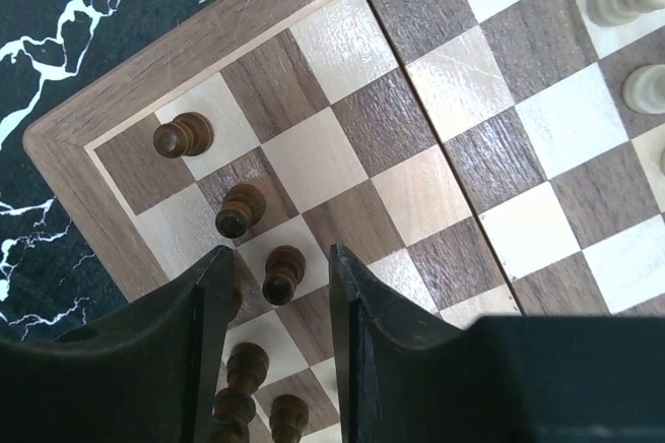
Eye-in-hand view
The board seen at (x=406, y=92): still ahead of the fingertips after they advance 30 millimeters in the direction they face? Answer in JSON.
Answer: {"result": true}
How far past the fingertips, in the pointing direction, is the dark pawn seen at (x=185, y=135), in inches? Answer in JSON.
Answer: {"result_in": 1.1}
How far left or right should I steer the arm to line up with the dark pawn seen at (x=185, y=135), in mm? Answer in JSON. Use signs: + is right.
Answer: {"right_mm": -30}
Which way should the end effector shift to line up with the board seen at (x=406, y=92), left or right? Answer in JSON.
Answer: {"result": "right"}
